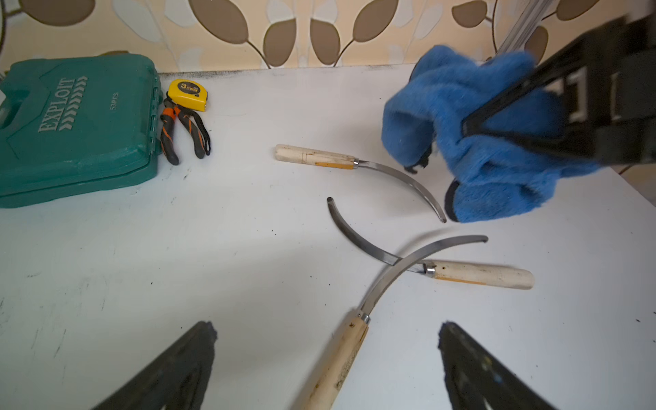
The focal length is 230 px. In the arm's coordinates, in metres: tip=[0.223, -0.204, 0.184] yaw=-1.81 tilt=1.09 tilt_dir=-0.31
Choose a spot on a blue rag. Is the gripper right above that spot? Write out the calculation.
Blue rag: at (504, 182)
Going straight down, the gripper lands at: (304, 359)
Offset right in the image ≈ 0.152 m
Offset up in the image ≈ 0.110 m
Image right, in the arm's axes = (cos(yaw), sin(yaw)) = (cos(-1.81), sin(-1.81)) = (-0.237, -0.972)
Image up, in the arm's axes = (-sin(yaw), cos(yaw)) = (0.972, -0.237)
Move = offset right × image right + offset up × image up = 0.152 × (-0.237, -0.972) + 0.110 × (0.972, -0.237) = (0.071, -0.174) m
Target = tip + move = (0.223, -0.204) + (0.071, -0.174) = (0.294, -0.378) m
Distance to move = √(0.071² + (-0.174)²) = 0.188 m
Lined up (within 0.02 m)? 0.188 ≥ 0.02, so no
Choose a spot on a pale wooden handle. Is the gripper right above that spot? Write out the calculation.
Pale wooden handle: at (290, 154)
Going straight down, the gripper lands at: (304, 359)
Offset right in the image ≈ -0.039 m
Offset up in the image ≈ 0.259 m
Image right, in the arm's axes = (cos(yaw), sin(yaw)) = (cos(-1.81), sin(-1.81)) = (-0.237, -0.972)
Image up, in the arm's axes = (-sin(yaw), cos(yaw)) = (0.972, -0.237)
Move = offset right × image right + offset up × image up = -0.039 × (-0.237, -0.972) + 0.259 × (0.972, -0.237) = (0.261, -0.023) m
Target = tip + move = (0.223, -0.204) + (0.261, -0.023) = (0.484, -0.227) m
Distance to move = √(0.261² + (-0.023)²) = 0.262 m
Lined up (within 0.02 m)? 0.262 ≥ 0.02, so no
